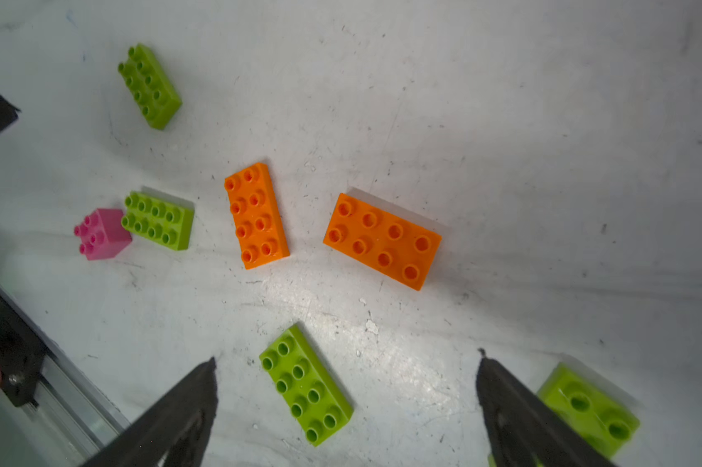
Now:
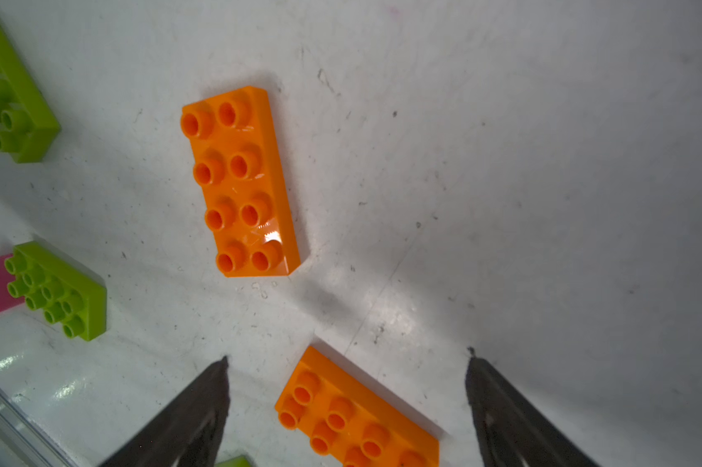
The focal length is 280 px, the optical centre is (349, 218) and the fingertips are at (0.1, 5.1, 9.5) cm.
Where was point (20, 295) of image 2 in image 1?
[129, 226]
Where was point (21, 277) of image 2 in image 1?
[133, 212]
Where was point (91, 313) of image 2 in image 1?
[183, 226]
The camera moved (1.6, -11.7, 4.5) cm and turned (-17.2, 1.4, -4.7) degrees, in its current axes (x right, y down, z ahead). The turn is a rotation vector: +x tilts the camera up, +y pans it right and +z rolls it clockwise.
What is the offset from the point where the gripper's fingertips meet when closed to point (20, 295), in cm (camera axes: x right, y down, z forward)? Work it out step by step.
In image 1: (129, 226)
Lens distortion: small
Without the rotation = (129, 226) rotated by (17.2, -1.4, 4.7) degrees = (110, 119)
Parallax in y = 119 - 295 = -176 px
Pixels from centre = 119 - 218 = -99 px
Depth = (focal length * move down - pixels from centre * move ahead) / parallax = (280 * (-11.7) - (-99) * 4.5) / (-176) = (-3276 - (-445.5)) / (-176) = -2830.5 / (-176) = 16.1 cm
Right of the camera ~ -19.1 cm
Down from the camera ~ 4.2 cm
Offset = (right, down, depth) - fingertips = (-19.1, 4.2, 16.1) - (0.1, 5.1, 9.5) = (-19.2, -0.9, 6.6) cm
Is that point where the fingertips would close? no
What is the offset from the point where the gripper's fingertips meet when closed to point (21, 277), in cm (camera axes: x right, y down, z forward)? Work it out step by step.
In image 1: (133, 212)
Lens distortion: small
Without the rotation = (133, 212) rotated by (17.2, -1.4, 4.7) degrees = (112, 104)
Parallax in y = 104 - 277 = -173 px
Pixels from centre = 104 - 218 = -114 px
Depth = (focal length * move down - pixels from centre * move ahead) / parallax = (280 * (-11.7) - (-114) * 4.5) / (-173) = (-3276 - (-513)) / (-173) = -2763 / (-173) = 16.0 cm
Right of the camera ~ -18.9 cm
Down from the camera ~ 3.2 cm
Offset = (right, down, depth) - fingertips = (-18.9, 3.2, 16.0) - (0.1, 5.1, 9.5) = (-19.0, -1.9, 6.5) cm
Is that point where the fingertips would close? no
